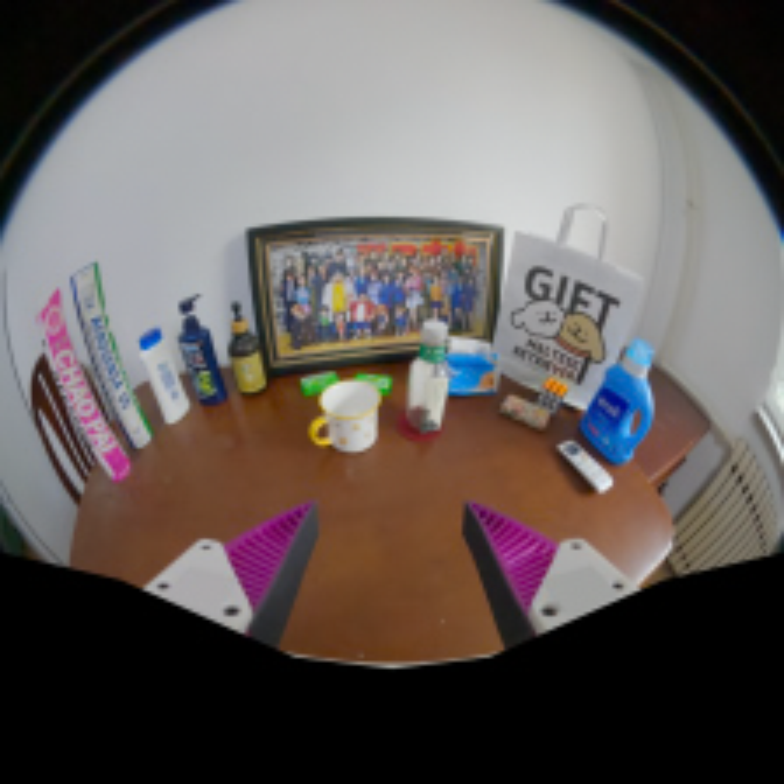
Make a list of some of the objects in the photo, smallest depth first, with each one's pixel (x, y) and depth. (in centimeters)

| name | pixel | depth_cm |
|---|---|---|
| blue detergent bottle | [624, 390] | 44.1 |
| clear glass bottle | [428, 372] | 47.4 |
| dark blue pump bottle | [197, 348] | 49.7 |
| white remote control | [572, 449] | 50.2 |
| white bottle | [173, 400] | 51.2 |
| white mug | [351, 411] | 52.9 |
| white gift bag | [561, 313] | 55.8 |
| blue tissue pack | [470, 372] | 63.7 |
| framed group photo | [327, 295] | 63.8 |

